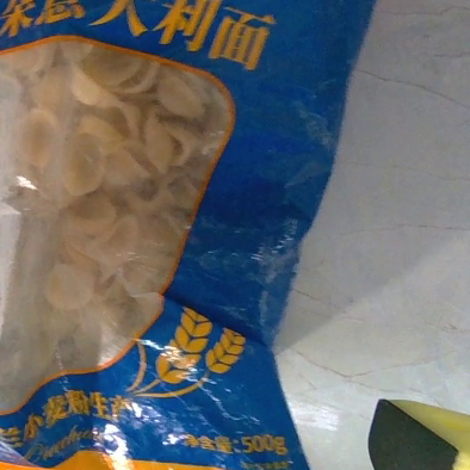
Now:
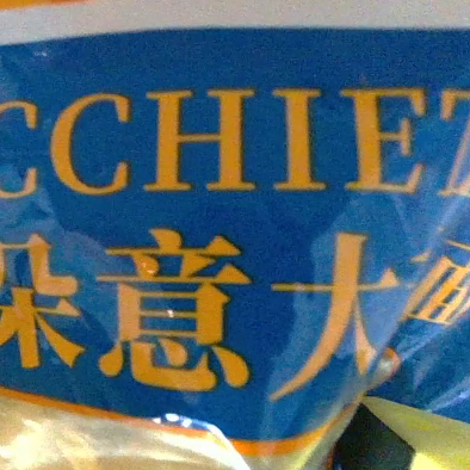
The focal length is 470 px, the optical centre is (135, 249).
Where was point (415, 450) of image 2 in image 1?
on the gripper
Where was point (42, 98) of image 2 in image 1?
out of view
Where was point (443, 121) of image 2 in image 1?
out of view
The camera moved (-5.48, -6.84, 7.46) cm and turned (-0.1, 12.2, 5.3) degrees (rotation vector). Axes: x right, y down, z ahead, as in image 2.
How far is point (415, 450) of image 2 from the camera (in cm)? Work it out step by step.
Match in image 1: it moves with the camera, so can't triangulate
Depth by eye: about 6.9 cm
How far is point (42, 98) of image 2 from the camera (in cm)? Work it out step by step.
Match in image 1: out of view, so can't triangulate
Depth by eye: about 6.3 cm
